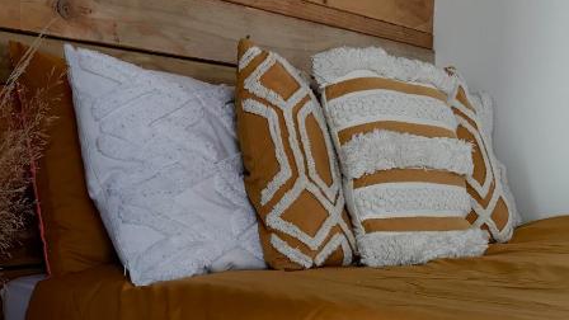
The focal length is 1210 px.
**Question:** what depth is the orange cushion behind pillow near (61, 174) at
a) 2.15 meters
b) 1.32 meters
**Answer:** a

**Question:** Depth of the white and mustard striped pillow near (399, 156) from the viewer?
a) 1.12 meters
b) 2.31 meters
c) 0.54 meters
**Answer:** b

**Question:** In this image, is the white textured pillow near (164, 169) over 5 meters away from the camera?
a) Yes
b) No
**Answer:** b

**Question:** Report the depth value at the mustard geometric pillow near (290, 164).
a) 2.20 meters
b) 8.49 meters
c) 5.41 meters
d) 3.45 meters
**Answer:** a

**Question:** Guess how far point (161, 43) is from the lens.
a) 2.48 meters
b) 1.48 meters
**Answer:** a

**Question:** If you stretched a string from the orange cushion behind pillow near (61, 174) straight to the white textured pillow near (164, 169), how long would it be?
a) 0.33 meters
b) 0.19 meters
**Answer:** b

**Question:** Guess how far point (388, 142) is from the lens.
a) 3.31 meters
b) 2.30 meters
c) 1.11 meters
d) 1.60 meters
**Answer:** b

